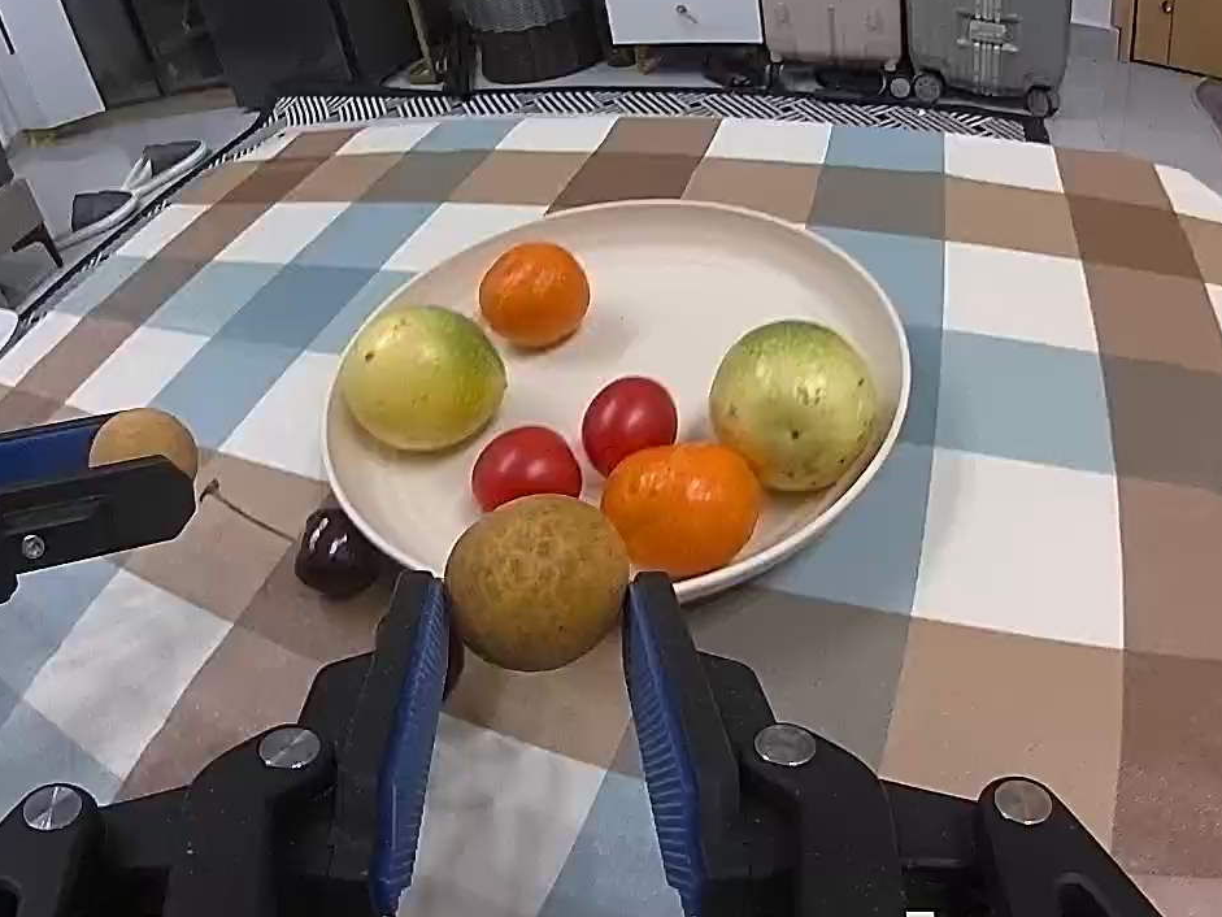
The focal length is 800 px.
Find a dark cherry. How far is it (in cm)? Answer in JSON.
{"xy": [336, 544], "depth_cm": 25.9}
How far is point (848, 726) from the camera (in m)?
0.196
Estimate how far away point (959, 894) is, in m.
0.063
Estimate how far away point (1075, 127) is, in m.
1.542
